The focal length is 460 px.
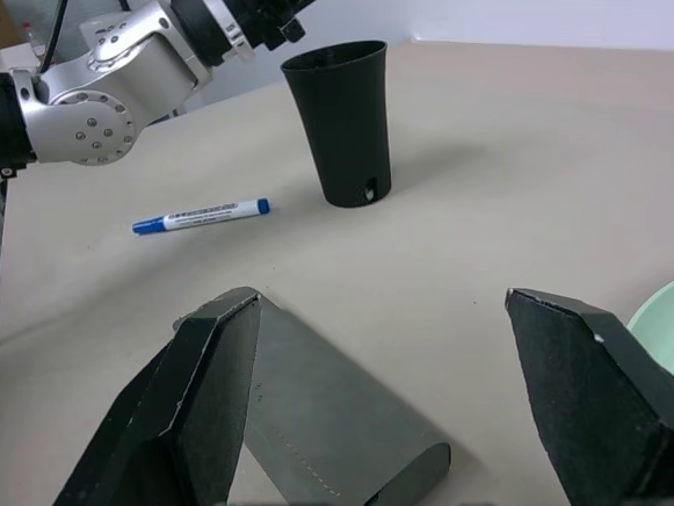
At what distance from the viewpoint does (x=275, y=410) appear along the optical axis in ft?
0.580

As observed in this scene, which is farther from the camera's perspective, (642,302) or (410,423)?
(642,302)

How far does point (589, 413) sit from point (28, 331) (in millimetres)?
331

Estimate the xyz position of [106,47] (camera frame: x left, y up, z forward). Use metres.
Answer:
(0.139, 0.124, 0.272)

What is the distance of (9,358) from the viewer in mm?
276

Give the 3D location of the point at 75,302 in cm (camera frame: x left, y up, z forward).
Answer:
(18.2, -3.4, 31.2)

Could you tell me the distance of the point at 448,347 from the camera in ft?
0.723

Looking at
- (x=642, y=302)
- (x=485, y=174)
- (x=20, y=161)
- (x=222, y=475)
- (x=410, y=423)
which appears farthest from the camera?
(x=485, y=174)

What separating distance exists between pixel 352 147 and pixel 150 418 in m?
0.273

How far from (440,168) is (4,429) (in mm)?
338

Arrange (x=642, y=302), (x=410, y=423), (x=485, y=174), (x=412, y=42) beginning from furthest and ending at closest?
(x=412, y=42), (x=485, y=174), (x=642, y=302), (x=410, y=423)

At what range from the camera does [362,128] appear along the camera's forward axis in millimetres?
307

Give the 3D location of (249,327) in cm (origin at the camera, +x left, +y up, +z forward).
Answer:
(1.8, -1.5, 9.3)

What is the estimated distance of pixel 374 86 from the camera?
296 mm

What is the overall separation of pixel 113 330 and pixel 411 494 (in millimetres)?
211

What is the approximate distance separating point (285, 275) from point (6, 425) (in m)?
0.171

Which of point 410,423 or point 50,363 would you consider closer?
point 410,423

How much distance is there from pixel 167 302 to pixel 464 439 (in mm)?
201

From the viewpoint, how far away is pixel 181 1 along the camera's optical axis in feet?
0.896

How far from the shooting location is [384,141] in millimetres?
332

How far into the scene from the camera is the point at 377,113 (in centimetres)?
31.2

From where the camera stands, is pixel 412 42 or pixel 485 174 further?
pixel 412 42

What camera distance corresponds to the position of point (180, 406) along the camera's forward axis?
0.061 meters
